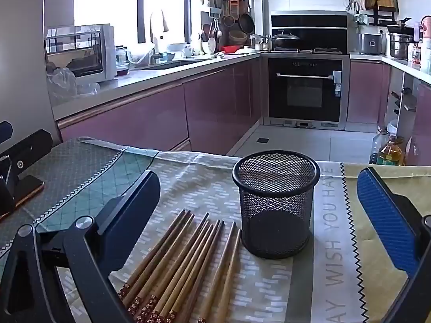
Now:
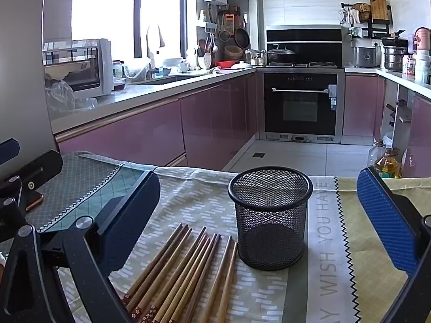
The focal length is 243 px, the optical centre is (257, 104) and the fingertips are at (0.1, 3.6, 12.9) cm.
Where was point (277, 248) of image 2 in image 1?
[282, 235]
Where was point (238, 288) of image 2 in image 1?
[241, 277]
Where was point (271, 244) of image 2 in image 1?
[275, 231]
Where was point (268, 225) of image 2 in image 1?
[273, 212]
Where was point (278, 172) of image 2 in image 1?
[284, 157]
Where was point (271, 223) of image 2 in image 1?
[276, 209]
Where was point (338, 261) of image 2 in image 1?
[344, 250]
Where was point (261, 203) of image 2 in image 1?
[266, 188]
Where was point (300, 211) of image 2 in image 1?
[306, 197]
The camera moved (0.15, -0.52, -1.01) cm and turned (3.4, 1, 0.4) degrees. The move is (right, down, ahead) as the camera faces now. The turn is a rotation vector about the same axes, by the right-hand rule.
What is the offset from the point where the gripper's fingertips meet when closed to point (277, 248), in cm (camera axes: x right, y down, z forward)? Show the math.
In image 1: (282, 235)
Lens distortion: too large to triangulate
Depth ≈ 22.2 cm
Right of the camera ≈ 2.1 cm
Down from the camera ≈ 15.0 cm
Offset = (right, down, depth) − fingertips = (2.1, 15.0, 22.2) − (0.1, 3.6, 12.9) = (2.0, 11.4, 9.3) cm
Between the fingers? no
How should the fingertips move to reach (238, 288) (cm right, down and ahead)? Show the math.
In image 1: (241, 277)
Lens distortion: too large to triangulate
Depth ≈ 20.0 cm
Right of the camera ≈ -1.9 cm
Down from the camera ≈ 19.2 cm
Offset = (right, down, depth) − fingertips = (-1.9, 19.2, 20.0) − (0.1, 3.6, 12.9) = (-2.0, 15.6, 7.1) cm
Between the fingers? no
